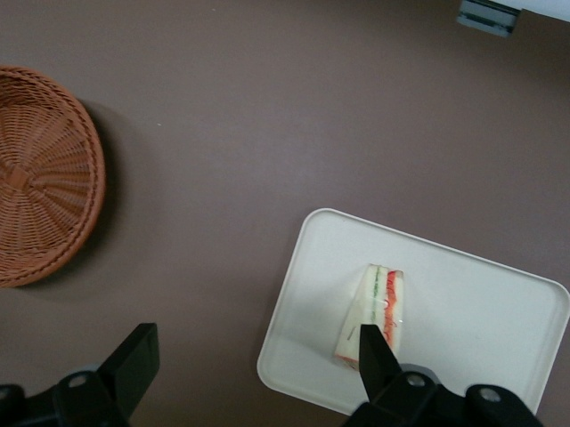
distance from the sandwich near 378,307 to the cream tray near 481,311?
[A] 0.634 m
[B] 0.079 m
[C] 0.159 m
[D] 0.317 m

[C]

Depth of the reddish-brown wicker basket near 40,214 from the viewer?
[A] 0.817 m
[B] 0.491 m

[B]

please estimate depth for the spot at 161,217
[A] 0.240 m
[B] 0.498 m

[B]

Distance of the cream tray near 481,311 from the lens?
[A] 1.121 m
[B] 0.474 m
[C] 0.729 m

[B]

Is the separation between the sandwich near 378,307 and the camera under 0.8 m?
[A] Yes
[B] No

[A]

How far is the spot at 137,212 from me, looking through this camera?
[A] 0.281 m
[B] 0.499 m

[B]

